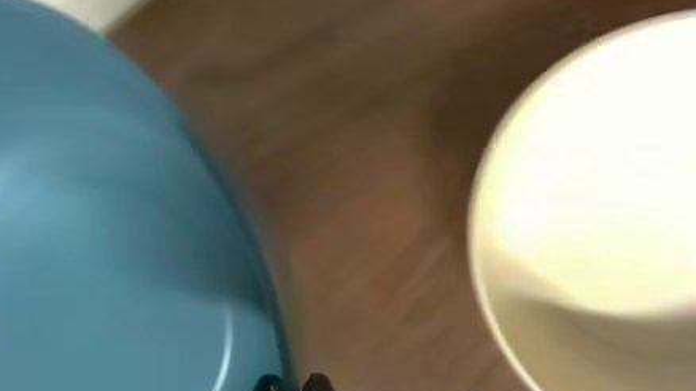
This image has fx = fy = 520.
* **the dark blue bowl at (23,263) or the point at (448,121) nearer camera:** The dark blue bowl at (23,263)
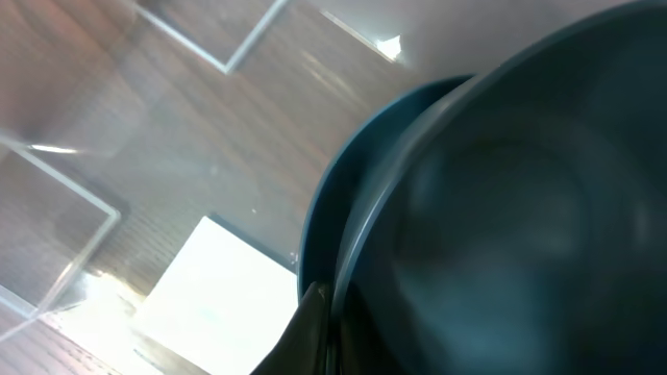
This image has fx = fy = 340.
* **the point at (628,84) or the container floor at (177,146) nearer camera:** The point at (628,84)
